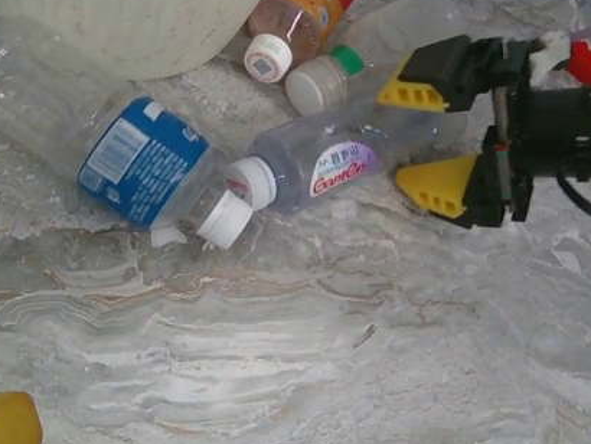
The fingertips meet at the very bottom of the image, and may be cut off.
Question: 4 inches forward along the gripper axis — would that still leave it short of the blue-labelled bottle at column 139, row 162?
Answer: yes

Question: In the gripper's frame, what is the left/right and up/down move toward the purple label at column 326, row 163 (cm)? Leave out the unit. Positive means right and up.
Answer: (0.5, -5.4)

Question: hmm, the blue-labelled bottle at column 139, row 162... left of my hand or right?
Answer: left

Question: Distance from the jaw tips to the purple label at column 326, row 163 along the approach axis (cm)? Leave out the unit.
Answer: 26.1

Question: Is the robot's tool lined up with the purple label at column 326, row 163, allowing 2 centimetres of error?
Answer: no

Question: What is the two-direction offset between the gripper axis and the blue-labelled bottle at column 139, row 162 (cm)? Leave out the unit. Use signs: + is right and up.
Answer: (-9.1, -3.0)

